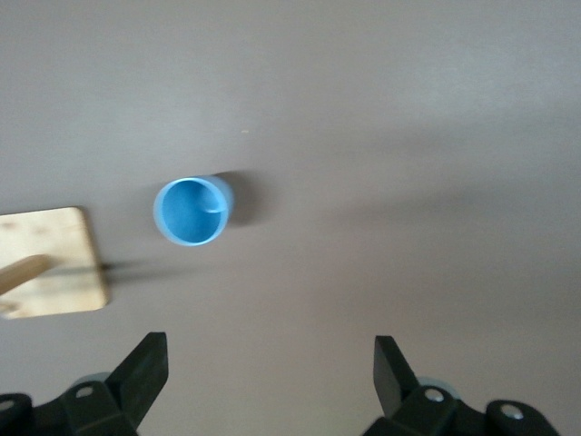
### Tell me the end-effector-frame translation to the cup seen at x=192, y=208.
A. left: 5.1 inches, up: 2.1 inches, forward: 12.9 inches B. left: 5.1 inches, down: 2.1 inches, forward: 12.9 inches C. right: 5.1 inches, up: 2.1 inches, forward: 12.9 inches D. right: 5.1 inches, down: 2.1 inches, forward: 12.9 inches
A.

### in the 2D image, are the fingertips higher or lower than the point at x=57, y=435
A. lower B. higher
B.

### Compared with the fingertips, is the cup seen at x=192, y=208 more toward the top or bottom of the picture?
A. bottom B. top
B.

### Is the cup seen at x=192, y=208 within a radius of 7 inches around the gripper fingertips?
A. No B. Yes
A.

